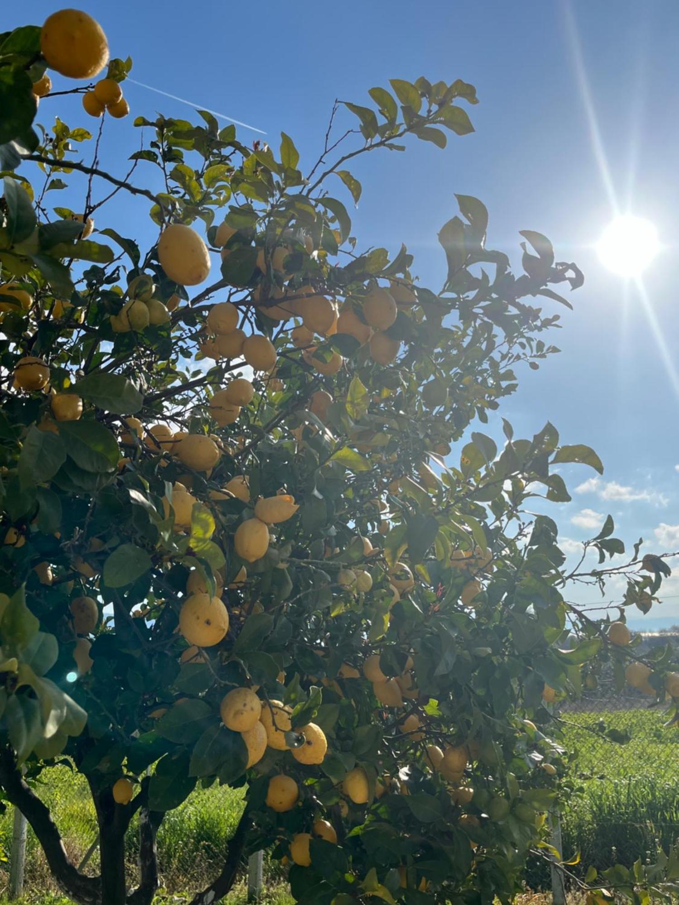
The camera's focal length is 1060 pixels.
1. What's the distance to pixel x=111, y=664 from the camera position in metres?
1.79 m
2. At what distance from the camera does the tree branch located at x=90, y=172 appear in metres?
1.44 m
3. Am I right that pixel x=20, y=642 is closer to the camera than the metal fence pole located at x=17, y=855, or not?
yes
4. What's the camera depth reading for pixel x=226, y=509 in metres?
1.69 m
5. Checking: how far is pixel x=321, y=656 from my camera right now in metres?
1.97 m
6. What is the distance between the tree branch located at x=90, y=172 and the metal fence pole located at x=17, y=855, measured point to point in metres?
4.36 m
